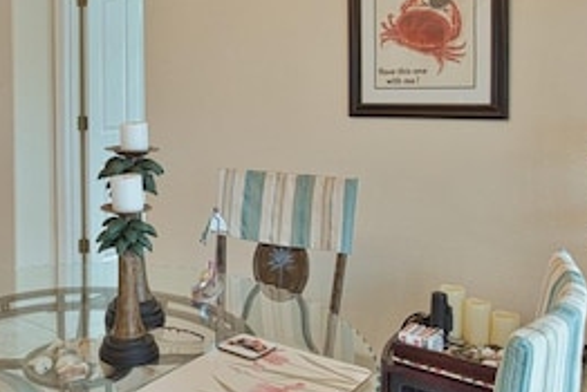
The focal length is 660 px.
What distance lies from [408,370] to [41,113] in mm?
2607

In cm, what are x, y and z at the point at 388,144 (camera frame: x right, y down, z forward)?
(30, -18, 236)

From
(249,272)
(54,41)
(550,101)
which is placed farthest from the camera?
(54,41)

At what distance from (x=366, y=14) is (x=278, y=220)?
764mm

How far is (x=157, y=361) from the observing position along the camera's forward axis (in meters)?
1.47

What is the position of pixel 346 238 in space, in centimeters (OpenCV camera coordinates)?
(14, 12, 211)

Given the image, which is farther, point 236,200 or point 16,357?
point 236,200

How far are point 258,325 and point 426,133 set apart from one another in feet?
2.99

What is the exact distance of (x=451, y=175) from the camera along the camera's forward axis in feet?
7.46

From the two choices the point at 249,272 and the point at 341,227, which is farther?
the point at 249,272

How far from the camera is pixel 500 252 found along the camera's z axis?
2234mm

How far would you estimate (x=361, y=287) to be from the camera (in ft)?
8.17

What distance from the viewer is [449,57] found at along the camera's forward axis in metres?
2.20

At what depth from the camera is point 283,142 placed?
2547mm

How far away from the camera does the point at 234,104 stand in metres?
2.63

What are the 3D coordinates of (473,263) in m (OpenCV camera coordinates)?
(0.54, 0.20, 2.28)

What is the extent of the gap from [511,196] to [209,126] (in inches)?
45.0

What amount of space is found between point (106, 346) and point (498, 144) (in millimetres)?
1349

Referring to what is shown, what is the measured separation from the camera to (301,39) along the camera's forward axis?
8.01 feet

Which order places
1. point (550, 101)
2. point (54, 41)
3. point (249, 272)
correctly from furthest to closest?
point (54, 41) > point (249, 272) > point (550, 101)

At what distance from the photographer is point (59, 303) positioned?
193 centimetres

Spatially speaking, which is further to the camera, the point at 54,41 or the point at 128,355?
the point at 54,41

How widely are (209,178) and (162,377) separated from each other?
56.5 inches
